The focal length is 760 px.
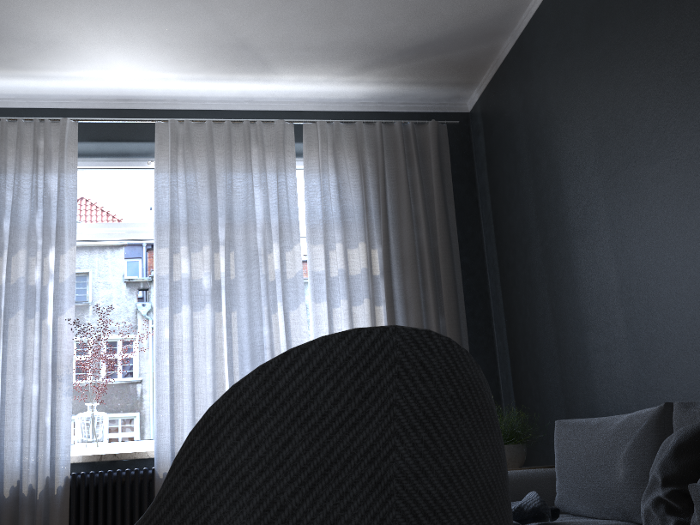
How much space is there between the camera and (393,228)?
184 inches

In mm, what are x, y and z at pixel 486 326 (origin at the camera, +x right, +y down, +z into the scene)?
(861, 403, 4773)

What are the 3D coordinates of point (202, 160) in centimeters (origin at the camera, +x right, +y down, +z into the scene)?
(-89, -61, 461)

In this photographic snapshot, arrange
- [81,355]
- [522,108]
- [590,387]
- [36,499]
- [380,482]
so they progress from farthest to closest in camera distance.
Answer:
1. [81,355]
2. [522,108]
3. [36,499]
4. [590,387]
5. [380,482]

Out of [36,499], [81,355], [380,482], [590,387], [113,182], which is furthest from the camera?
[113,182]

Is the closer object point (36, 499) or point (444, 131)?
point (36, 499)

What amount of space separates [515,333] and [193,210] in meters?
2.01

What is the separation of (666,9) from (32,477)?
12.1ft

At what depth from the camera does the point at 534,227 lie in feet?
13.5

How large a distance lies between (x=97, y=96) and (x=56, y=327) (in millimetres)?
1494

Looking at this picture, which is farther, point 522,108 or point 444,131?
point 444,131

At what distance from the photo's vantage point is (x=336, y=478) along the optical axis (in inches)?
33.2

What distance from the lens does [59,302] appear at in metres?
4.20

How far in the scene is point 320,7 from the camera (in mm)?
3997

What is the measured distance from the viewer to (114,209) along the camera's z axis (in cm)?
483

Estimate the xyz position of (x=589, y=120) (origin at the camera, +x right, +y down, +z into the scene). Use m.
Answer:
(1.10, -0.65, 3.49)

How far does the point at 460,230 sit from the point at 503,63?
1.06m

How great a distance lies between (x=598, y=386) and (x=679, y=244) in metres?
0.90

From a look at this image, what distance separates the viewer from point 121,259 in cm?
475

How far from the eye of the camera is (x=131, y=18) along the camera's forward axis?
13.1 ft

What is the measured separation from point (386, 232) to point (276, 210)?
676 mm

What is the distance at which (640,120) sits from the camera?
307cm

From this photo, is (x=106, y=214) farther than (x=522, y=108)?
Yes
